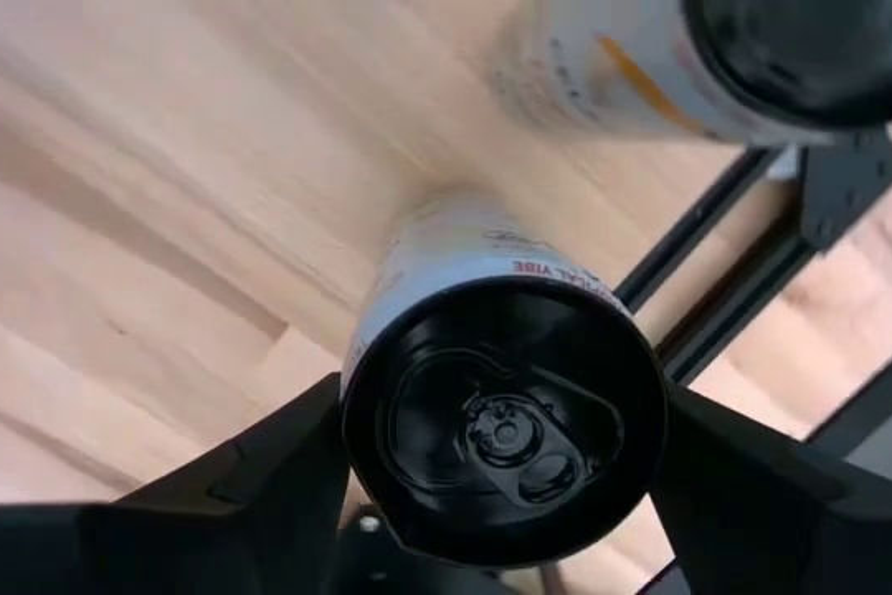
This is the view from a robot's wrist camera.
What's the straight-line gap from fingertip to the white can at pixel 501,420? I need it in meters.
0.017 m

